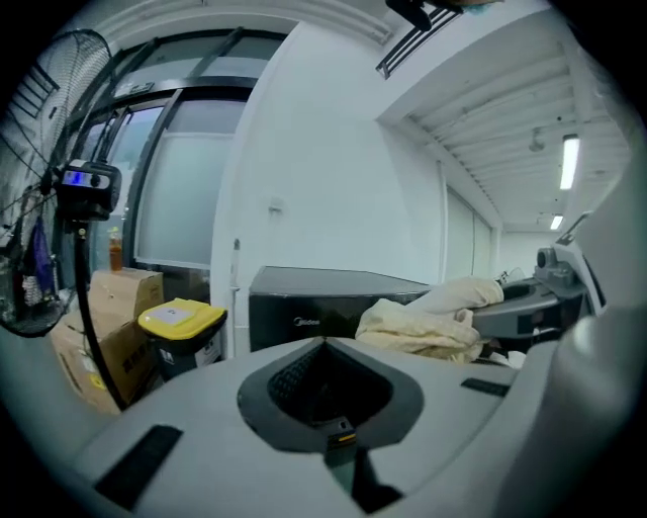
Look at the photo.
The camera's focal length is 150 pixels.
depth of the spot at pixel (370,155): 117.6 cm
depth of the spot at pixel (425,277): 148.9 cm
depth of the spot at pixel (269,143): 89.3 cm
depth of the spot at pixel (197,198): 103.1 cm
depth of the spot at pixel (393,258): 130.5 cm
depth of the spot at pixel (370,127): 116.7 cm
